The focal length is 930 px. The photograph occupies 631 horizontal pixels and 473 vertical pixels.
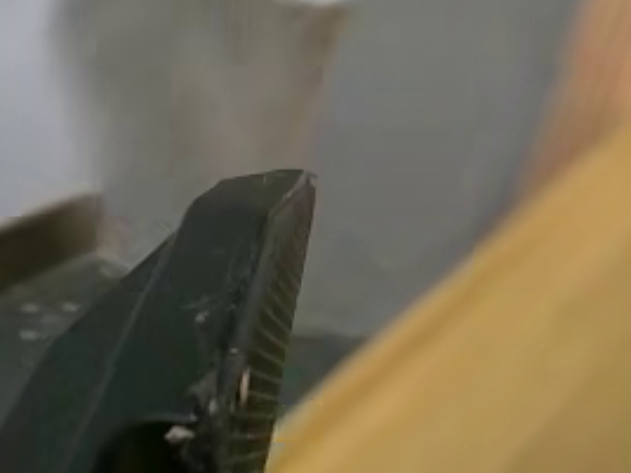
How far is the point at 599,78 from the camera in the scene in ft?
1.591

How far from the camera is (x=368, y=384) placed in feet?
1.087

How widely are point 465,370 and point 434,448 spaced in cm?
3.7

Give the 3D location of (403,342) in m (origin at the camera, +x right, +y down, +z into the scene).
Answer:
(0.033, 0.039, 0.347)

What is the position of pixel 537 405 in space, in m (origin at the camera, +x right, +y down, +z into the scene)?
(0.077, 0.059, 0.321)

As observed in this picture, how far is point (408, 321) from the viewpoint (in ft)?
1.168

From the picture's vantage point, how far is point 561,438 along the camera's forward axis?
12.16 inches

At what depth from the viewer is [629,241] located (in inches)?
15.81

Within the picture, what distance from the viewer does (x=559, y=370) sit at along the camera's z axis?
1.098 ft

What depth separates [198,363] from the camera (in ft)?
0.224

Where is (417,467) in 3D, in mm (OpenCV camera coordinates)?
(33, 74, 302)

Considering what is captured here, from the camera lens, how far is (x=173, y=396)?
0.066 meters

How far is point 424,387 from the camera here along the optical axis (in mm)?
330

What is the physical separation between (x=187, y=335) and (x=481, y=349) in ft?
0.933
